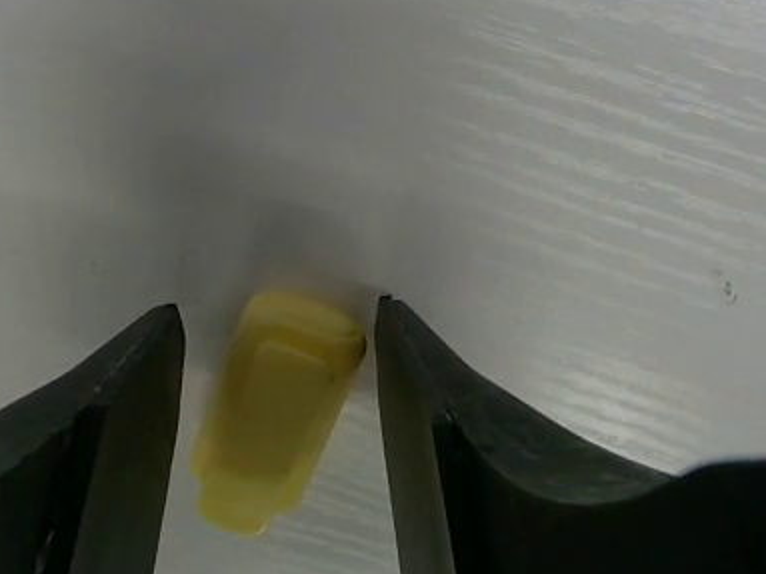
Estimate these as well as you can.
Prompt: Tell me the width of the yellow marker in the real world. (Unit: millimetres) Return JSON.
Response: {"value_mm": 23}

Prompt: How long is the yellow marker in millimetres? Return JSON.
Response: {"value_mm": 49}

